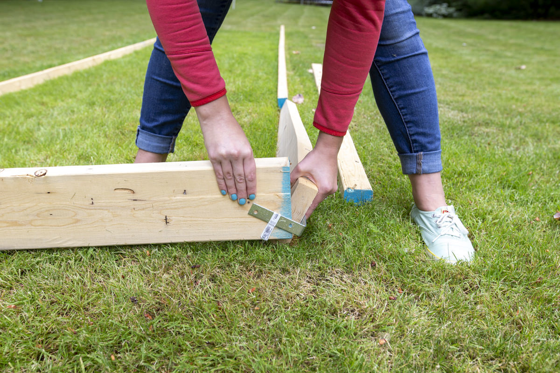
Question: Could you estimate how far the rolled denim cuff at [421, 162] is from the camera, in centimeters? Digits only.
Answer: 143.2

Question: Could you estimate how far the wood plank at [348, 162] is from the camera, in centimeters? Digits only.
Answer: 184.8

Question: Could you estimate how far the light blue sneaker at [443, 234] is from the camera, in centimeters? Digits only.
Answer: 140.1

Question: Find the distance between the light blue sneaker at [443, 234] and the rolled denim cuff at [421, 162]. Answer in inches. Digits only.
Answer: 8.9

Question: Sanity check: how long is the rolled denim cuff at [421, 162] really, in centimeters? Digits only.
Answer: 12.4

